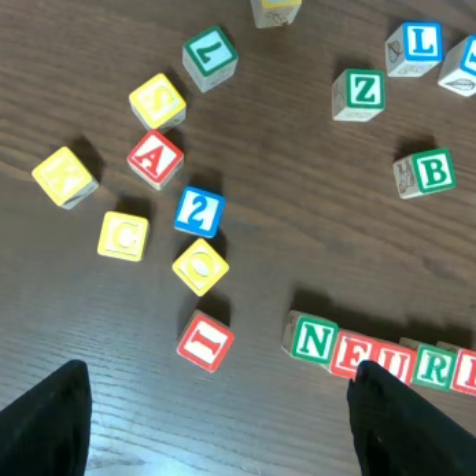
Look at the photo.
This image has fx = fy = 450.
is the yellow-faced block at <200, 268> more than 2 centimetres across
Answer:
Yes
Quick one: the green-framed cube at <209, 51> wider than 2.3 centimetres?
Answer:
Yes
Up or down: where is the green-framed cube at <209, 51> in the image relative to the yellow-faced block at <200, 268>?
Answer:
Up
The yellowish block at <157, 100> needs to end up where the green-framed cube at <209, 51> is; how far left/right, up/down and forward/back should it go by the camera's axes? Round it.
Answer:
4 centimetres right, 4 centimetres up, 0 centimetres forward
